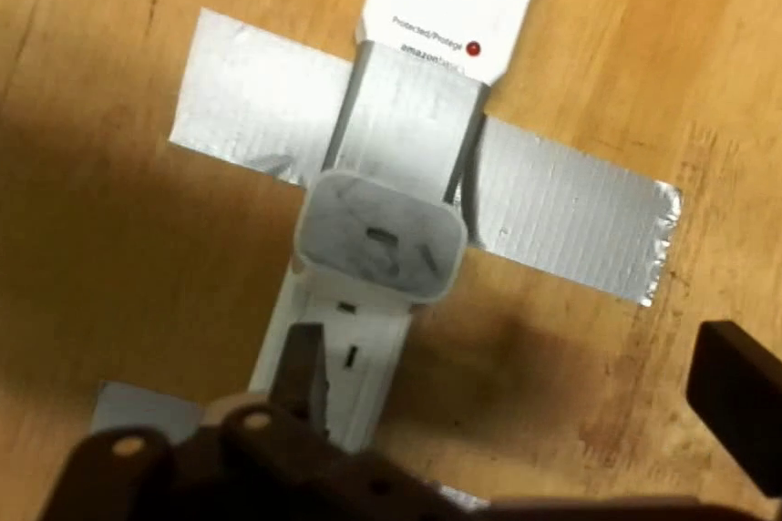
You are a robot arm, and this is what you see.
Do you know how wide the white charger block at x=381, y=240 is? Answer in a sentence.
Edge to edge, the white charger block at x=381, y=240 spans 1.1 inches.
